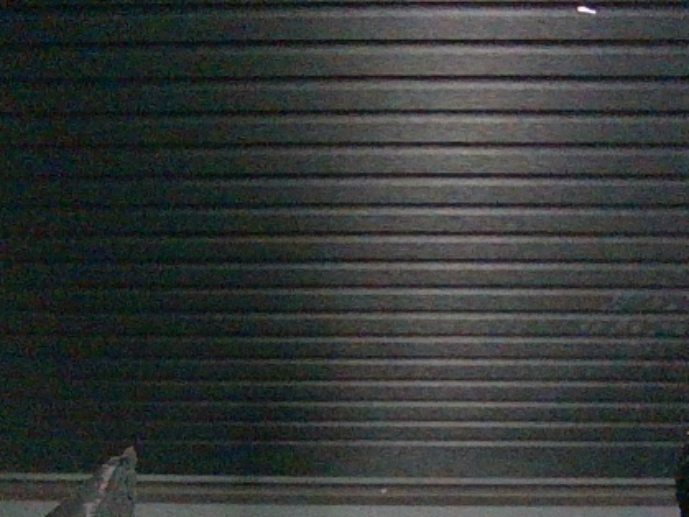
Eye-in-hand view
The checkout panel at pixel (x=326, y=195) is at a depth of 49 centimetres.
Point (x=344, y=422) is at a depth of 56 centimetres.
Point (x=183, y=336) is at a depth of 53 centimetres.
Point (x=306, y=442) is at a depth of 57 centimetres.
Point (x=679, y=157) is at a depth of 47 centimetres.
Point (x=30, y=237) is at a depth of 49 centimetres.
